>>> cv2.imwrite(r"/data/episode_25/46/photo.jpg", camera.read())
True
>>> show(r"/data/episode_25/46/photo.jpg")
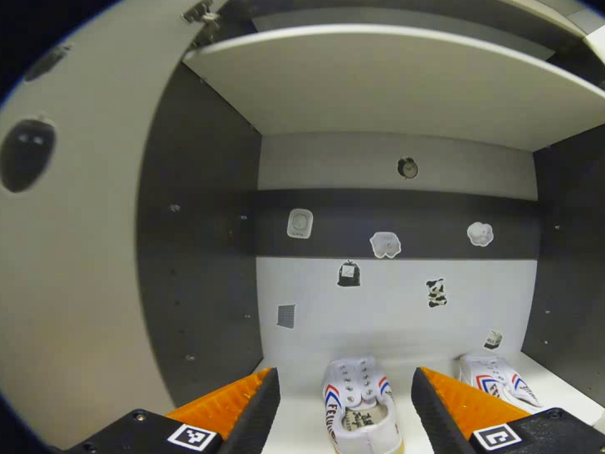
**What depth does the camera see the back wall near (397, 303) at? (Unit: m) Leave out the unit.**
0.367

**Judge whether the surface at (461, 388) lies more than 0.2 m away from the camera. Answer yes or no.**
no

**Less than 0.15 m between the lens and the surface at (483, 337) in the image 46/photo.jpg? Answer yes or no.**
no

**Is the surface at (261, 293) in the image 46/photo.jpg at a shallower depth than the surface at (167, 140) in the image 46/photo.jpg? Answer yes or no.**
no

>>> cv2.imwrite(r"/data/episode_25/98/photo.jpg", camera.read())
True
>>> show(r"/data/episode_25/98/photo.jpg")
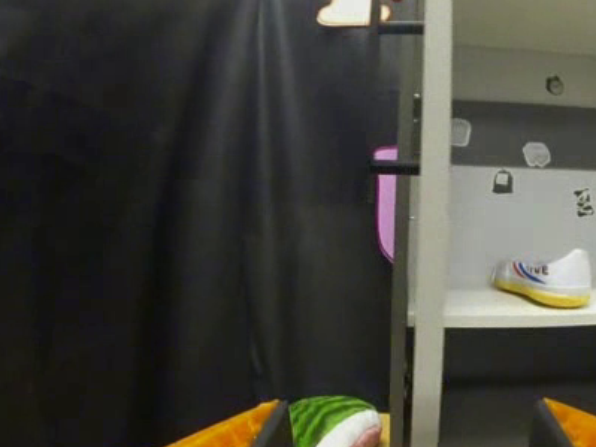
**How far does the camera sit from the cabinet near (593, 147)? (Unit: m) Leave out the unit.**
0.654

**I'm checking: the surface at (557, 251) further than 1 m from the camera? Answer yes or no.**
no

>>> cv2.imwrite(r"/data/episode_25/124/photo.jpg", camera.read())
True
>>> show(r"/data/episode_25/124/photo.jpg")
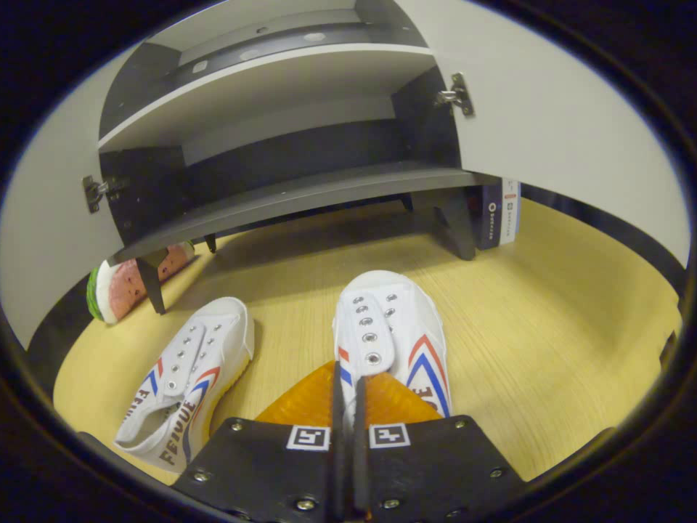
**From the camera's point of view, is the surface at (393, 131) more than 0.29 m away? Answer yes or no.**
yes

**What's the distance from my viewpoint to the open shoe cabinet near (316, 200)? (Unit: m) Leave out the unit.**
0.221

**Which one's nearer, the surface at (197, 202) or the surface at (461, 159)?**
surface at (461, 159)

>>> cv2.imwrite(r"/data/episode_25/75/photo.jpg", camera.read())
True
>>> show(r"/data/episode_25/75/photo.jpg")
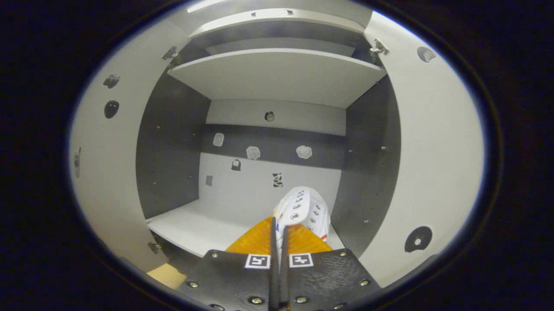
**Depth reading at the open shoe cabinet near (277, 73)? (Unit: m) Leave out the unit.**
0.277

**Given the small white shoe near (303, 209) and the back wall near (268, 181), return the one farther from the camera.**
back wall

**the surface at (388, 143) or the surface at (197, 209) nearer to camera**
surface at (388, 143)

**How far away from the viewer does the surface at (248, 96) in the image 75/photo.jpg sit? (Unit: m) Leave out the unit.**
0.434

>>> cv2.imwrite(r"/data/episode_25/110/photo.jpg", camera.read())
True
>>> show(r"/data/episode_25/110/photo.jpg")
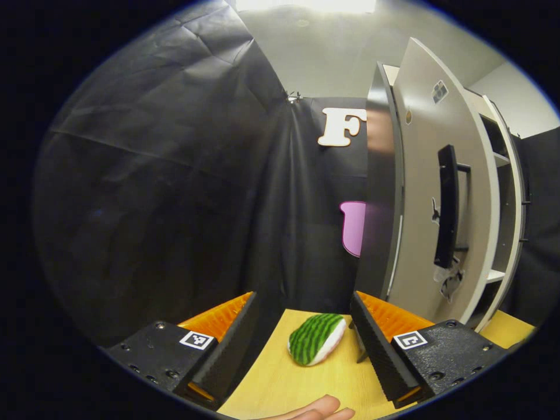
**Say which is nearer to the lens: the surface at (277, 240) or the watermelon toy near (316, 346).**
watermelon toy near (316, 346)

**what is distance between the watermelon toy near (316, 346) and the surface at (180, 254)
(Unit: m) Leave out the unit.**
0.442

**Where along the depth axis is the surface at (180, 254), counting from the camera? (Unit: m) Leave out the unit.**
0.334

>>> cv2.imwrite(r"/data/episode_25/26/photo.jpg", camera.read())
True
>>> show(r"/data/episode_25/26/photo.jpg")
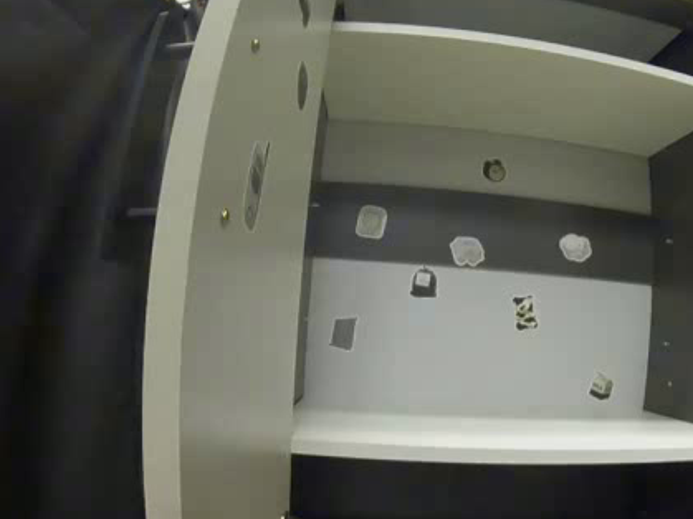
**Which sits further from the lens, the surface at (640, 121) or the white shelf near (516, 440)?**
surface at (640, 121)

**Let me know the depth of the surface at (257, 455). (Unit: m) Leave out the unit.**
0.277

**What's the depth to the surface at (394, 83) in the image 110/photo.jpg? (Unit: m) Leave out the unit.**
0.305

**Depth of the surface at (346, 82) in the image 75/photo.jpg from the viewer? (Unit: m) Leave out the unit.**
0.263

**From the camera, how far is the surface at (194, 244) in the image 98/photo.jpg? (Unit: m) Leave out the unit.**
0.956

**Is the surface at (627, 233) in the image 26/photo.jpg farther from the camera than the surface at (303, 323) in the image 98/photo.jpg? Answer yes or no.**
no

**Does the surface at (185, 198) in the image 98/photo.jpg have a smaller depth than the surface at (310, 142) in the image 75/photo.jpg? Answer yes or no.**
no

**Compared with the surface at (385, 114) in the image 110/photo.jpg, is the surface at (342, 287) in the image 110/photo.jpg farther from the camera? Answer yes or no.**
yes

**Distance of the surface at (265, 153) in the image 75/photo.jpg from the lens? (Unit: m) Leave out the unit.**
0.452

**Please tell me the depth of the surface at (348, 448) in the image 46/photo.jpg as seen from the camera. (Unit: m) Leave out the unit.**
0.150

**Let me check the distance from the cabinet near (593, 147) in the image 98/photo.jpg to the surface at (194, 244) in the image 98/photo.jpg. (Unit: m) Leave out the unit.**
0.772

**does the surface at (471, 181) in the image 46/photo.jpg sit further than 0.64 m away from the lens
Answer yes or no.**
no

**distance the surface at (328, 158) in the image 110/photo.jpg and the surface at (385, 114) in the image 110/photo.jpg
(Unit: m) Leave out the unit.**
0.523

